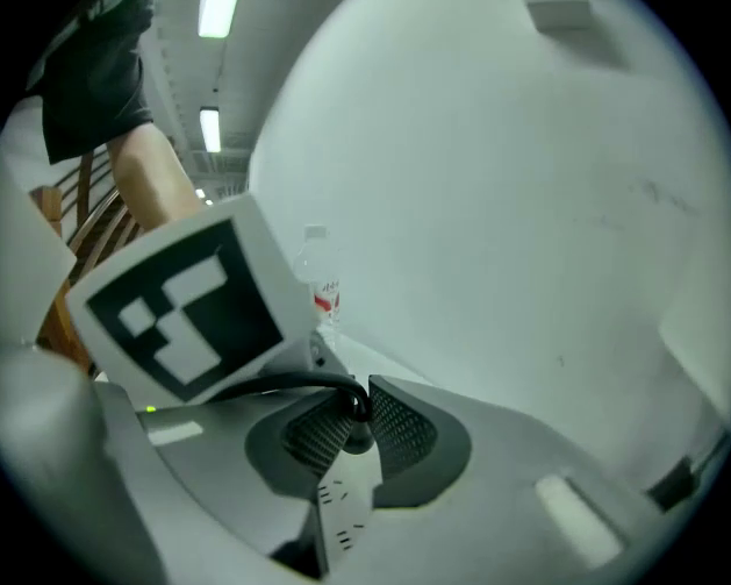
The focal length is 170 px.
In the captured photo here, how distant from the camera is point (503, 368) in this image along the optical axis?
6.74 inches

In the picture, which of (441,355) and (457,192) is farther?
(441,355)

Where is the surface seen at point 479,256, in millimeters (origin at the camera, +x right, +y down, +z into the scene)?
(134, -42, 183)

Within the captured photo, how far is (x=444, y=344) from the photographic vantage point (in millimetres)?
235

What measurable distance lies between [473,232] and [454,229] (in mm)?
24

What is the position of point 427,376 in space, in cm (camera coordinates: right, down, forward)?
(10.0, 13.6, 26.2)

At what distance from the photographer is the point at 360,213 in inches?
13.04

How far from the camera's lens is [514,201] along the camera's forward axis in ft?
0.460

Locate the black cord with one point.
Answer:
(276, 385)

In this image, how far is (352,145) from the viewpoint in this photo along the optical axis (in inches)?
12.29

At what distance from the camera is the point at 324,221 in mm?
443

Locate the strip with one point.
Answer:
[335,511]

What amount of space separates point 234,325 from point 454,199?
246 millimetres

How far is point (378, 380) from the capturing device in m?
0.101

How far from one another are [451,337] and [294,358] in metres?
0.216

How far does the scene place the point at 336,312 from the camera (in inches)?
10.26

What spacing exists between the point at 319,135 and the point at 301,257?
456 mm

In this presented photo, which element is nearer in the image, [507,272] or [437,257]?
[507,272]

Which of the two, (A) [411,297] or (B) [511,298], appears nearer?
(B) [511,298]
